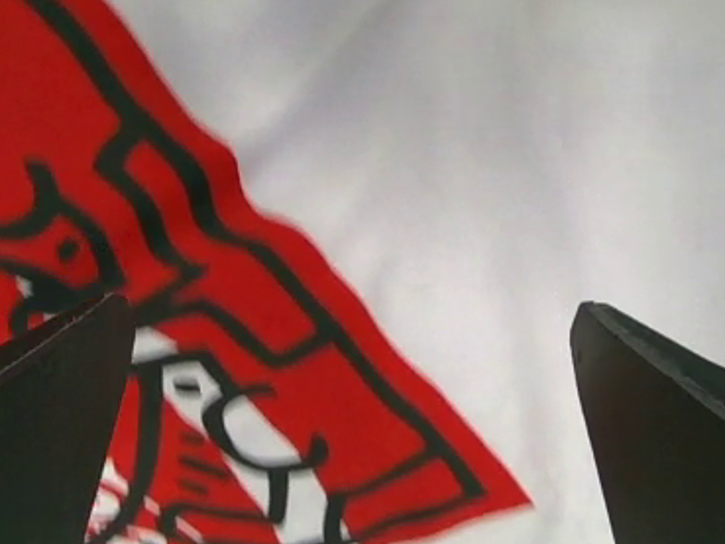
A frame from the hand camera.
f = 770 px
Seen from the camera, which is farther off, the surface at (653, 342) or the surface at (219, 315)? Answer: surface at (219, 315)
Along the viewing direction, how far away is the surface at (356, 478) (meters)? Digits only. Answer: 0.263
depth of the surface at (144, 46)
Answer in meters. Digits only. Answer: 0.177
